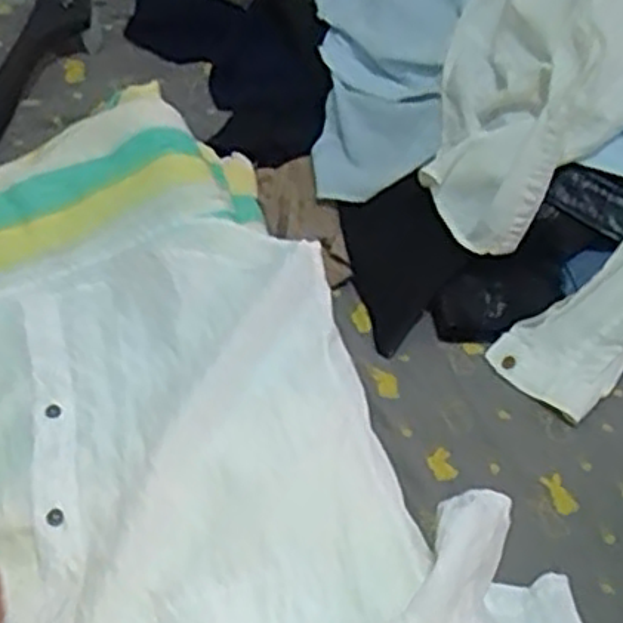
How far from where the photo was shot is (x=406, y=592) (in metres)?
0.55

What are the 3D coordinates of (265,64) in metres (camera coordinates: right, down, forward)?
(-0.053, -0.294, 1.105)

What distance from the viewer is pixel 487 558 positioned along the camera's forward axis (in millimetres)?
583

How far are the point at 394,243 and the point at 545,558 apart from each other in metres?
0.37

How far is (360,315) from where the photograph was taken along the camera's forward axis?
2.882ft

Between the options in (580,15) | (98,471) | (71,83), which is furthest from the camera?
(71,83)

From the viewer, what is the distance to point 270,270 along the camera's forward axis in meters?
0.74

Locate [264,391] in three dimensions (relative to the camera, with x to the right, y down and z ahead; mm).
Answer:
(-36, 62, 654)

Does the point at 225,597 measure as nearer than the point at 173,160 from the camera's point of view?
Yes

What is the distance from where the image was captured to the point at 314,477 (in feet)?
1.99

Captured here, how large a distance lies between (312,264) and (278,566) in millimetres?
280

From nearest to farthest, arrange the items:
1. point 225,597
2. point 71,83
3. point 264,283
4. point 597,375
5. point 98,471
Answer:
1. point 225,597
2. point 98,471
3. point 264,283
4. point 597,375
5. point 71,83

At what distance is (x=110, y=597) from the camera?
1.810ft

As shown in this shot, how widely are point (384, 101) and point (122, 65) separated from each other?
1.193 ft

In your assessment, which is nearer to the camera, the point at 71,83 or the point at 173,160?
the point at 173,160

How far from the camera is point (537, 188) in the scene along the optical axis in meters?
0.84

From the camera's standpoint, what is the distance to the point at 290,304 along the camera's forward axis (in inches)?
28.18

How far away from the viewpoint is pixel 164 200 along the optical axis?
2.632 ft

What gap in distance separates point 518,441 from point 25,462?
426 millimetres

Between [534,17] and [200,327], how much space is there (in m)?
0.49

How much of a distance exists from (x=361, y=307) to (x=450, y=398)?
141mm

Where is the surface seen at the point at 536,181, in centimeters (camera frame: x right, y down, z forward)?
(21.9, -12.4, 84.3)
